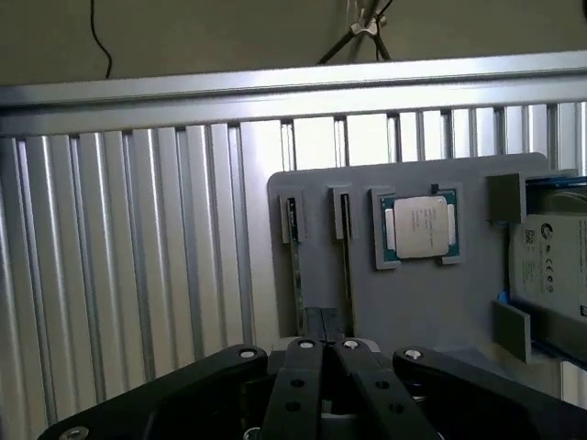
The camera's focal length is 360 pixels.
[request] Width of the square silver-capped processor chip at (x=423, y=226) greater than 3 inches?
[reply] no
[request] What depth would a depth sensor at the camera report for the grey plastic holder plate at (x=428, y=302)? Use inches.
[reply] 10.6 inches
